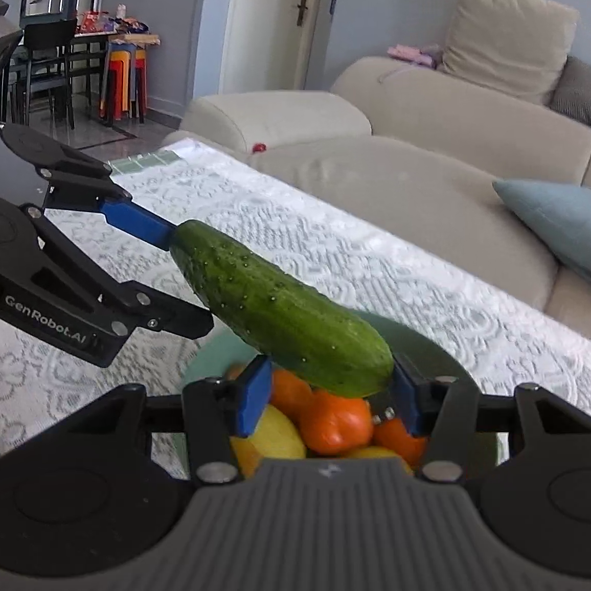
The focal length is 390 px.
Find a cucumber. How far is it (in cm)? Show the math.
Position in the image: (278, 315)
Opposite edges: (255, 348), (298, 280)
Apparent span = √((298 − 255)² + (348 − 280)²) = 80 px
Actual span ≈ 3.1 cm
Depth = focal length × actual span / apparent span = 390 × 3.1 / 80 = 15.1 cm
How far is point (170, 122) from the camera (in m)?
2.393
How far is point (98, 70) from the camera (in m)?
2.535
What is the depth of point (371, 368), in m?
0.126
